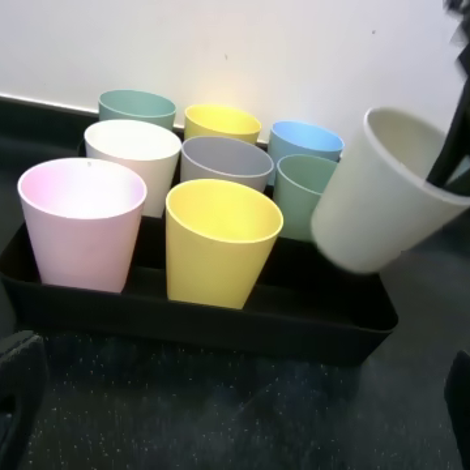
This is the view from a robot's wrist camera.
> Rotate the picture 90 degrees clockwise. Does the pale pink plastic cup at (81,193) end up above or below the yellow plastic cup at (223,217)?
above
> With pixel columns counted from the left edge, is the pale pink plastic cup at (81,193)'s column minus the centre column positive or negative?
negative
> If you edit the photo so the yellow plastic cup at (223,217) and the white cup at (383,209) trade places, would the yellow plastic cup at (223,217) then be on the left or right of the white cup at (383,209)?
right
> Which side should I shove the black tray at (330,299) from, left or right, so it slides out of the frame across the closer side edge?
left
